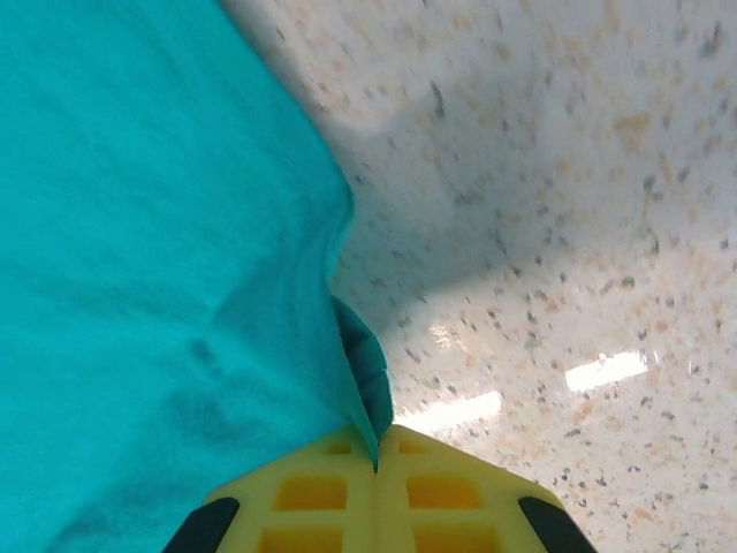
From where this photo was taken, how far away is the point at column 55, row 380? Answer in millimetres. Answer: The point at column 55, row 380 appears at a camera distance of 161 millimetres.
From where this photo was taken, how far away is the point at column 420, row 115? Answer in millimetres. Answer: The point at column 420, row 115 appears at a camera distance of 112 millimetres.
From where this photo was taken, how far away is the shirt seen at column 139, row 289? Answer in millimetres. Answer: The shirt seen at column 139, row 289 appears at a camera distance of 145 millimetres.
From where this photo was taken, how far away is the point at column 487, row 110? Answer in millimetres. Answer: The point at column 487, row 110 appears at a camera distance of 108 millimetres.
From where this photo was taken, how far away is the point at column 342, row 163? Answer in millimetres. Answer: The point at column 342, row 163 appears at a camera distance of 120 millimetres.
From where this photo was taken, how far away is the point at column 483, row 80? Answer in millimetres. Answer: The point at column 483, row 80 appears at a camera distance of 107 millimetres.
